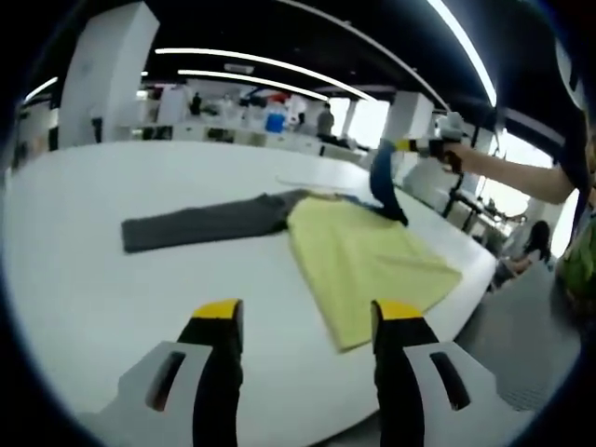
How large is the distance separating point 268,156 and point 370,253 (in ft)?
2.39

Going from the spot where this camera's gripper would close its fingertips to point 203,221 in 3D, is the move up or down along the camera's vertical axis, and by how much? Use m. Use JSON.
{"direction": "up", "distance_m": 0.048}

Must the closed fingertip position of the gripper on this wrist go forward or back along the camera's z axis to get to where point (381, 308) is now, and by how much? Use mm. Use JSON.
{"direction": "back", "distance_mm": 31}

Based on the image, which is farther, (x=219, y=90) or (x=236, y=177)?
(x=219, y=90)

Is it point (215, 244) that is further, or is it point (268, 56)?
point (268, 56)

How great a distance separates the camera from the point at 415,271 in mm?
334

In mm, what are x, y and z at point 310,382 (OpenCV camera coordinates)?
(4, 149, 136)

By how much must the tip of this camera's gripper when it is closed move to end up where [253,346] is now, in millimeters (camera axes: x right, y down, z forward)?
(-48, 72, 33)

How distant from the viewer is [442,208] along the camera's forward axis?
6.673 feet

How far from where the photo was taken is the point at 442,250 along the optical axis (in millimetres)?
463

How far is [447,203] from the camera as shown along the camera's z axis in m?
0.99

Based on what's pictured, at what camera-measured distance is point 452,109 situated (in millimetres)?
3411

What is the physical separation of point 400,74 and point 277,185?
14.878 ft

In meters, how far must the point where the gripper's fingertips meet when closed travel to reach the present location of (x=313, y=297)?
0.12

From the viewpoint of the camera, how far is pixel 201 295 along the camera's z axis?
19.1 cm

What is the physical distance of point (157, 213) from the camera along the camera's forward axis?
294 mm

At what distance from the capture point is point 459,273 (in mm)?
366

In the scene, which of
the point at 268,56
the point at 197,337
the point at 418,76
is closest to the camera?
the point at 197,337

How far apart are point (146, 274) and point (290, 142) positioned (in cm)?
247.5

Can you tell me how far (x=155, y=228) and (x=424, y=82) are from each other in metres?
4.66

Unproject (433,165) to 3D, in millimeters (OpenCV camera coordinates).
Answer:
(3108, -1321, 3962)

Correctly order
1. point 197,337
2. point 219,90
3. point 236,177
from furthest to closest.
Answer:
point 219,90 > point 236,177 > point 197,337

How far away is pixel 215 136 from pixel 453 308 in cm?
498.0

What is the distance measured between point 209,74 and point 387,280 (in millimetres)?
6930

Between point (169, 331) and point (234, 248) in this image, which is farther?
point (234, 248)

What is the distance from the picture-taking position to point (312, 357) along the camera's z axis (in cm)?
16.2

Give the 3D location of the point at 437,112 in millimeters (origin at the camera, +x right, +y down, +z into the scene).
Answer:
(3492, -2850, 3817)
